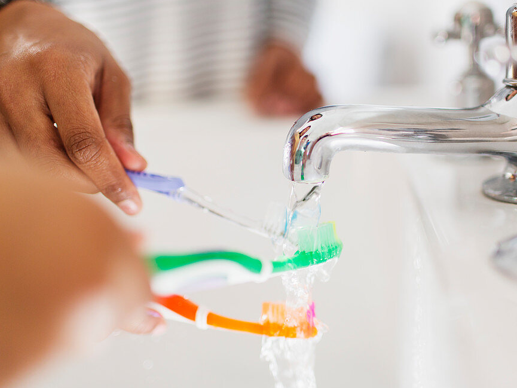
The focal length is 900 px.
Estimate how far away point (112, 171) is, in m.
0.537
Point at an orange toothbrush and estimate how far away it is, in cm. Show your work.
Location: (266, 325)
Opposite edges: (155, 308), (315, 325)
Size in pixels = sqrt((315 - 155)^2 + (325 - 308)^2) = 161 px
Real size ≈ 9.0 cm
Distance from the camera = focal length * real size / size in pixels = 900 * 9.0 / 161 = 50.3 cm
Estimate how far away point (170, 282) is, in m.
0.456
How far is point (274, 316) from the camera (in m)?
0.508
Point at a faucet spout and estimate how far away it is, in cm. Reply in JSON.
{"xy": [419, 130], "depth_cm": 48.2}
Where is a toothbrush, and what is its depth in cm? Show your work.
Location: (239, 263)
Opposite edges: (152, 280), (341, 244)
Size in pixels = sqrt((341 - 152)^2 + (280 - 244)^2) = 192 px
Real size ≈ 10.0 cm
Distance from the camera = focal length * real size / size in pixels = 900 * 10.0 / 192 = 46.9 cm
